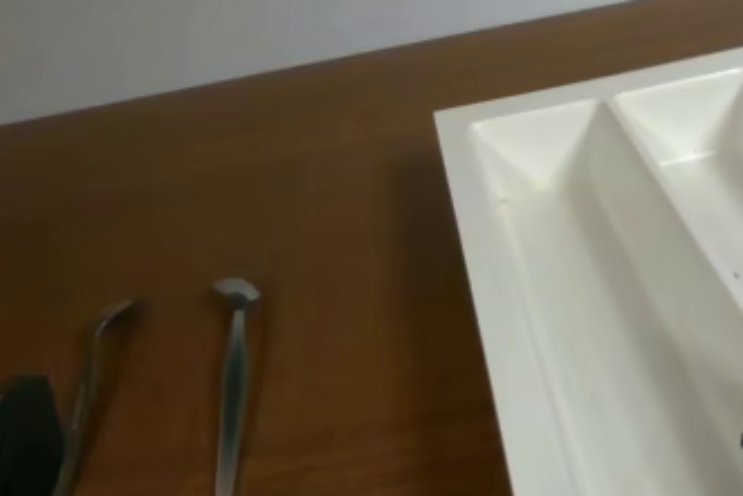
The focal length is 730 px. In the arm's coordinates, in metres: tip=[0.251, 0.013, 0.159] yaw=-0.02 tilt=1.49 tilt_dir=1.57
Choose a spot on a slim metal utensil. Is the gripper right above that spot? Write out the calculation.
Slim metal utensil: at (239, 292)
Where the gripper would land: below the picture
Error right in the picture ≈ -0.125 m
Error up in the picture ≈ 0.230 m
Picture right, in the arm's axes = (cos(yaw), sin(yaw)) = (cos(-0.02), sin(-0.02)) = (1.000, -0.020)
Picture up, in the arm's axes = (-sin(yaw), cos(yaw)) = (0.020, 1.000)
Move = error right × picture right + error up × picture up = -0.125 × (1.000, -0.020) + 0.230 × (0.020, 1.000) = (-0.120, 0.233) m
Goal = tip + move = (0.251, 0.013) + (-0.120, 0.233) = (0.131, 0.246) m
Distance to move = √((-0.120)² + 0.233²) = 0.262 m
Lined up (within 0.02 m)? 0.262 ≥ 0.02, so no
